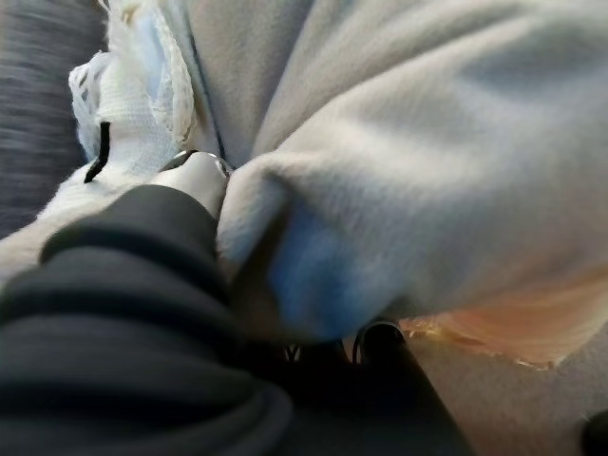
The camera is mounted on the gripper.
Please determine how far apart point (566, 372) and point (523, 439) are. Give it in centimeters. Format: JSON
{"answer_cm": 7}
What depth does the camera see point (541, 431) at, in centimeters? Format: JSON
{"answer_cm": 28}
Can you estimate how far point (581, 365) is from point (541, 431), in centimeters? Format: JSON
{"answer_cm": 7}
